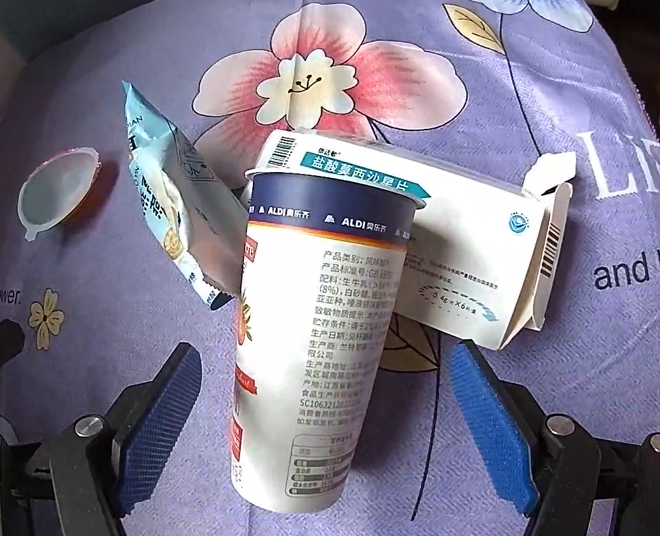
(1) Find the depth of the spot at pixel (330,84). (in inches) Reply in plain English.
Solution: Looking through the camera, the spot at pixel (330,84) is about 8.2 in away.
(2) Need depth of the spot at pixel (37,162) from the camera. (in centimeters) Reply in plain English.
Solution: The camera is separated from the spot at pixel (37,162) by 25.8 cm.
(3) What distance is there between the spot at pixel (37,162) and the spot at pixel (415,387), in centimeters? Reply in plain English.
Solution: The distance from the spot at pixel (37,162) to the spot at pixel (415,387) is 33.5 cm.
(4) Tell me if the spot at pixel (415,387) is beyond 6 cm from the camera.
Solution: Yes
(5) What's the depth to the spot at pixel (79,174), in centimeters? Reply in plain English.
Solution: The depth of the spot at pixel (79,174) is 22.1 cm.
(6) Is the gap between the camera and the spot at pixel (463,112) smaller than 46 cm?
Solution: Yes
